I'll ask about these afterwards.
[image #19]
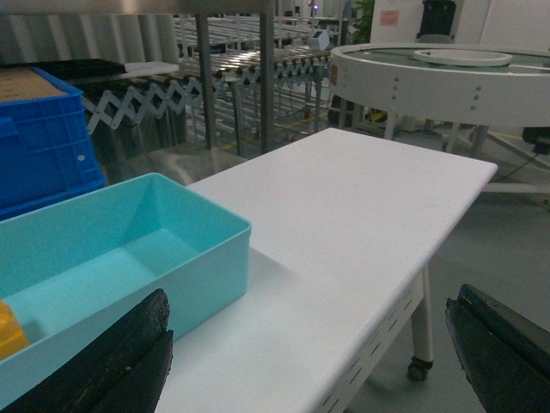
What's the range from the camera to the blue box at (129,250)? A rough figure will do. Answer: Estimated at 22 inches.
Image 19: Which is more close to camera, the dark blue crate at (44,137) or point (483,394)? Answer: Point (483,394) is closer.
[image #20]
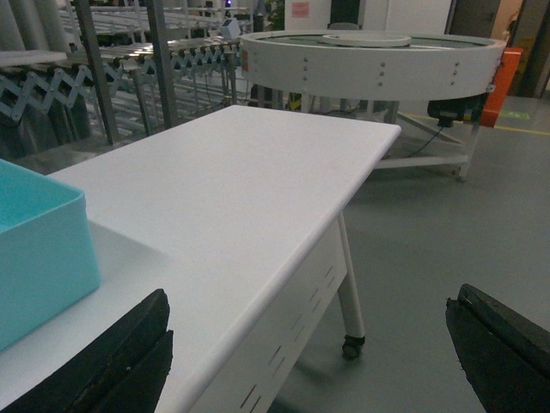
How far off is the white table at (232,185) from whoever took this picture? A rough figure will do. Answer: Roughly 22 inches from the viewpoint.
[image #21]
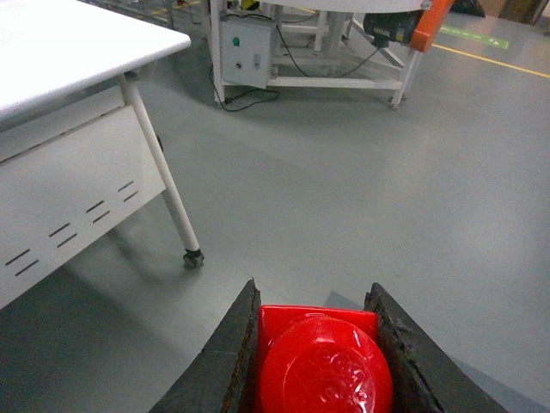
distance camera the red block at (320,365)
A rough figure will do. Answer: It's roughly 3 inches from the lens.
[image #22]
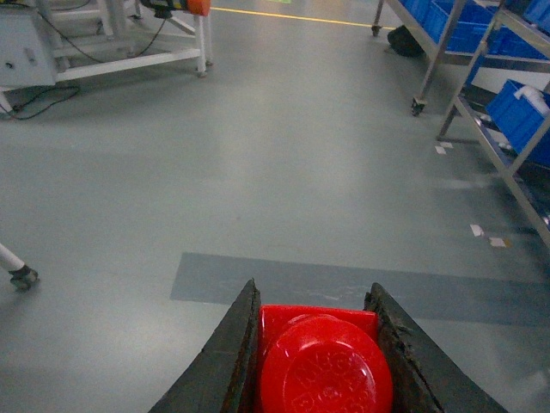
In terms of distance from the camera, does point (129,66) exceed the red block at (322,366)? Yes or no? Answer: yes
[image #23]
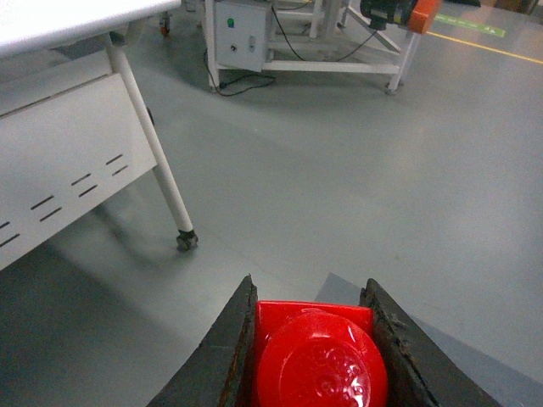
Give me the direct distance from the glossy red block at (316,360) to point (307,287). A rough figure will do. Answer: Just about 42 inches.
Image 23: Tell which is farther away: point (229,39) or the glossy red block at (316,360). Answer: Point (229,39) sits farther back.
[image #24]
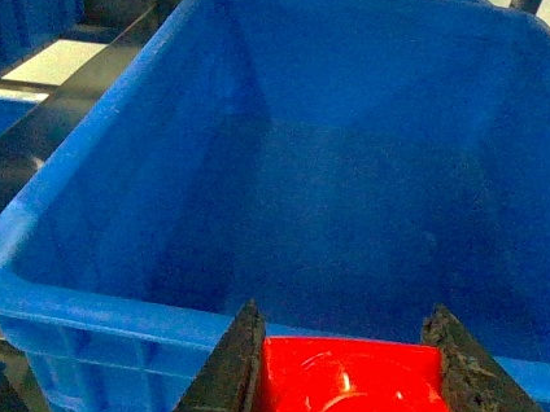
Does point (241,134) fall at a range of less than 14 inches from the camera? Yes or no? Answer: no
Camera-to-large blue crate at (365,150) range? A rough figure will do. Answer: Close to 23 inches.
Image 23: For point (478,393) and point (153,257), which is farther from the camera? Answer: It's point (153,257).
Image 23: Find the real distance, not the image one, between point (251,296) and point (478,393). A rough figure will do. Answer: Close to 2 inches.
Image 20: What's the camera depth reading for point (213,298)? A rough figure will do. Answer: 14 inches from the camera.
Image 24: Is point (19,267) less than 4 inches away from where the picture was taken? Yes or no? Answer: no
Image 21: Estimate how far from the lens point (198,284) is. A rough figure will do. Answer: 47 inches from the camera.
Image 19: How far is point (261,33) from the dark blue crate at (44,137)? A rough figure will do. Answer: Somewhere around 34 inches.
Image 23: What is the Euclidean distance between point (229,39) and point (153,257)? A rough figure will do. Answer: ~47 inches
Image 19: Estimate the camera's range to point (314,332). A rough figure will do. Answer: Roughly 16 inches from the viewpoint.
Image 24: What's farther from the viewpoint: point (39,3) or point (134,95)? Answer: I'd go with point (39,3).
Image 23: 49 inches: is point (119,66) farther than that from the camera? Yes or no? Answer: no
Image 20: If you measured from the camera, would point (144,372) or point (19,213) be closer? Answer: Point (144,372).
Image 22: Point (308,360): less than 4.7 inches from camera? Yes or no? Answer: yes
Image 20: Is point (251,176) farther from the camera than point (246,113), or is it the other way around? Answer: That would be point (246,113).
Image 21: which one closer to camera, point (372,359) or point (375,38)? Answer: That would be point (372,359).
